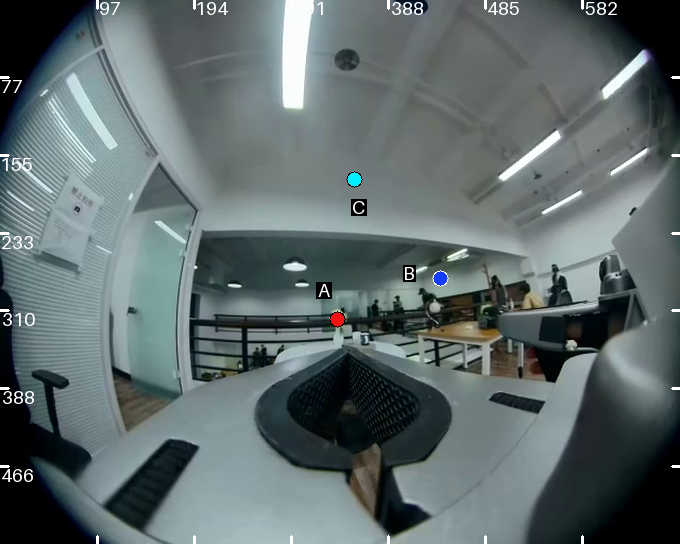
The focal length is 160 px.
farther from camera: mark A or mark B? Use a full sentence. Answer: In terms of distance to the camera, between mark A and mark B the larger belongs to mark B.
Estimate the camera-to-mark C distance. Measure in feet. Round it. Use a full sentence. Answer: Along the camera's viewing axis, mark C is 8 feet out.
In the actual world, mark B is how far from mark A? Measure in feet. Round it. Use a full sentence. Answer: As the crow flies, mark B to mark A is 19 feet.
